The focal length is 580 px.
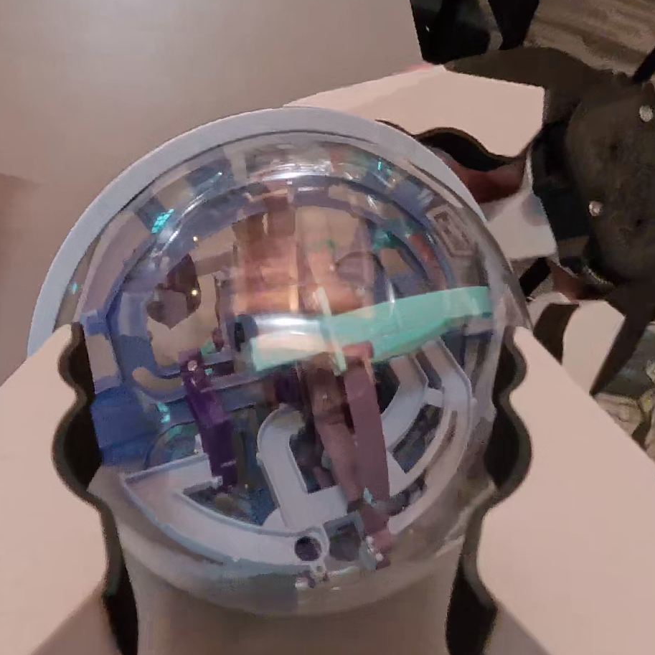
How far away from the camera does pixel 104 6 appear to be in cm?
42.8

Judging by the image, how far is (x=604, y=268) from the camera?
0.233 m

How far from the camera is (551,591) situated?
2.73 inches

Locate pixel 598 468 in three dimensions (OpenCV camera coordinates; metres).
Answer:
(0.042, 0.023, 0.090)

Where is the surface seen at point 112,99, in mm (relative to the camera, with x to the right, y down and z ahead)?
(-138, -142, 377)

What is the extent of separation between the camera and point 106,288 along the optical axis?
14.3cm

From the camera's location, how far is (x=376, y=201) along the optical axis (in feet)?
0.503

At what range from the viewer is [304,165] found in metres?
0.153

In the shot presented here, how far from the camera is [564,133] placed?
22.6cm

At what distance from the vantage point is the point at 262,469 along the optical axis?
0.455 feet

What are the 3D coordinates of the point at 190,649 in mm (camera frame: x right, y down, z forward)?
(-54, 126, 210)

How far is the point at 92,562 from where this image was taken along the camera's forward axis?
0.228 feet
